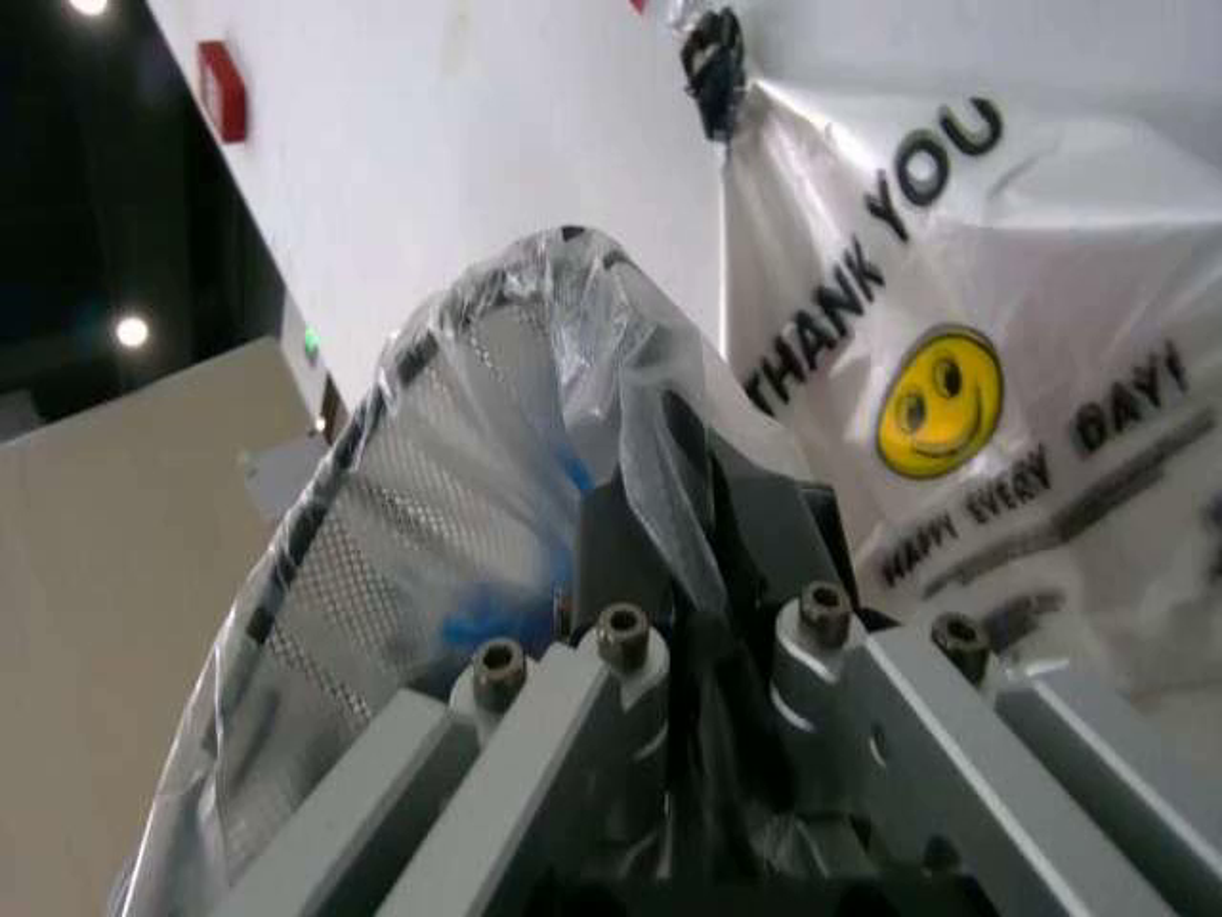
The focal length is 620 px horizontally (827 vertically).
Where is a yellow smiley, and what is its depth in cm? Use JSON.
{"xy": [940, 411], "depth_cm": 39.2}
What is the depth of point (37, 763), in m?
1.678
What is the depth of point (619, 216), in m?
0.561
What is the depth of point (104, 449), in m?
2.046
